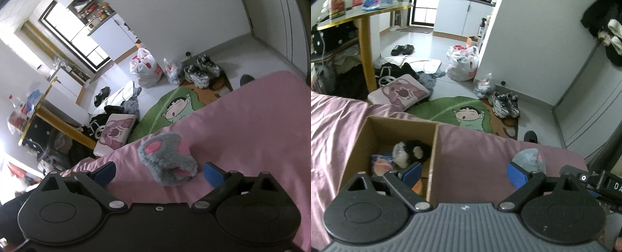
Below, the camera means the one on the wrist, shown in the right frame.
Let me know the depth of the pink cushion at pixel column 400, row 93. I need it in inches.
34 in or so.
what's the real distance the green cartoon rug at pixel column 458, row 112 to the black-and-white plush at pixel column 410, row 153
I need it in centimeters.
The distance is about 79 cm.
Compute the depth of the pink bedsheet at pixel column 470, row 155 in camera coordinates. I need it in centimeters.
33 cm.
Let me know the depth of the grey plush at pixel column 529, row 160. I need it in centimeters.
Maybe 28 cm.
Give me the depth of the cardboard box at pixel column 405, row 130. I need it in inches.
10 in.
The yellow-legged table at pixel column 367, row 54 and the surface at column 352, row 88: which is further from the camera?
The more distant is the surface at column 352, row 88.
